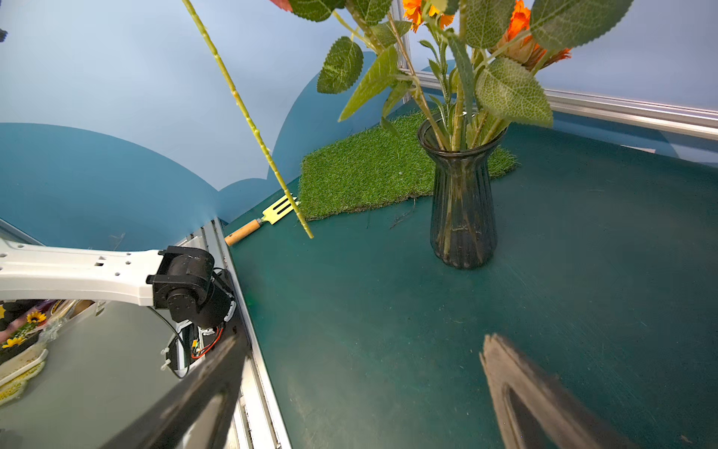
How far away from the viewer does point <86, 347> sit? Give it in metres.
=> 0.534 m
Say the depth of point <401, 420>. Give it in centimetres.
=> 30.5 cm
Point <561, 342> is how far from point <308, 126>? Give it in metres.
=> 0.735 m
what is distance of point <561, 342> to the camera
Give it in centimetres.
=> 31.2 cm
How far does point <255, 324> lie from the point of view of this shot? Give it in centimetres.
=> 45.7 cm
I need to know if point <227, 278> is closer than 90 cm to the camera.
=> yes
